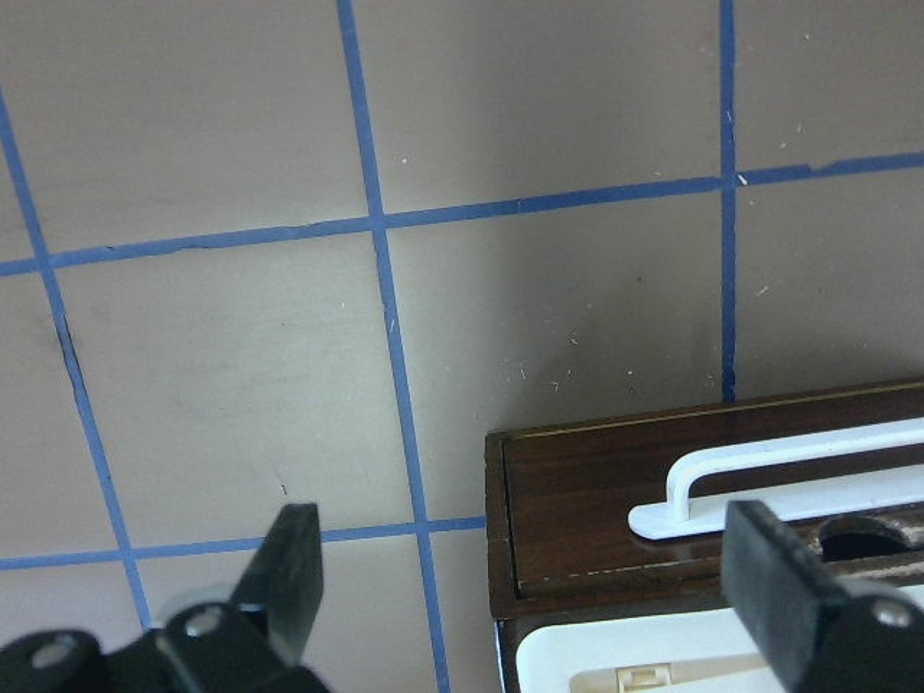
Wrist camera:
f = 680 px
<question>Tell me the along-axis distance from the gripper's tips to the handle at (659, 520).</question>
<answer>176 mm forward.</answer>
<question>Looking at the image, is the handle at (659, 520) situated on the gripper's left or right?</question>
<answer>Right for the handle at (659, 520).</answer>
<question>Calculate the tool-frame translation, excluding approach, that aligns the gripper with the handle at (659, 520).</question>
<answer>It's 80 mm right and 90 mm down in the gripper's frame.</answer>
